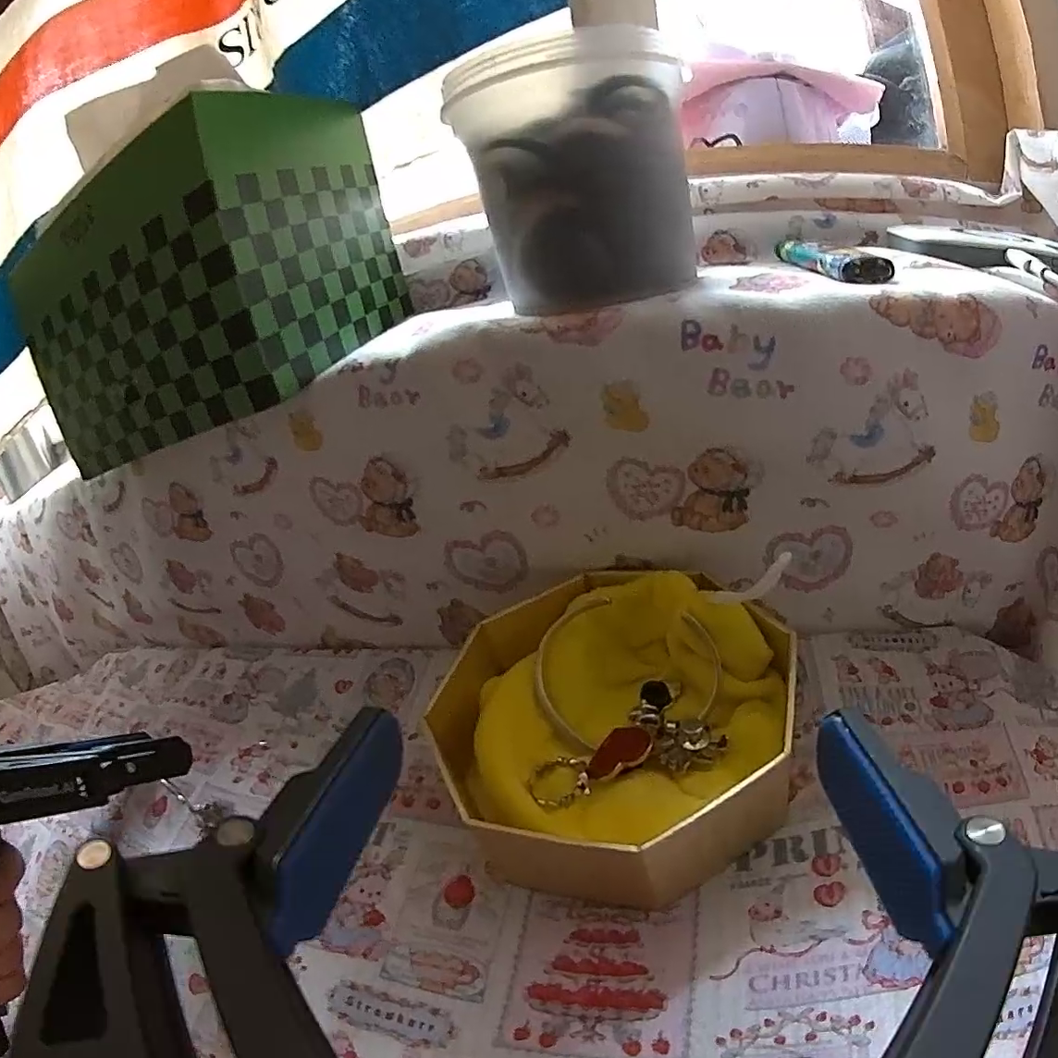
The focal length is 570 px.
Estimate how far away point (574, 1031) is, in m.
0.115
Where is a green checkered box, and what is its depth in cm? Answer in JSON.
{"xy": [227, 256], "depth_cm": 14.2}
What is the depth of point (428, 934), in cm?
14.5
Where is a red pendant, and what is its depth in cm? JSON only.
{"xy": [627, 744], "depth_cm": 17.8}
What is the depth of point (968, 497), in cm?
18.6
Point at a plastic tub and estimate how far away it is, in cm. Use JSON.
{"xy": [566, 123], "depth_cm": 14.8}
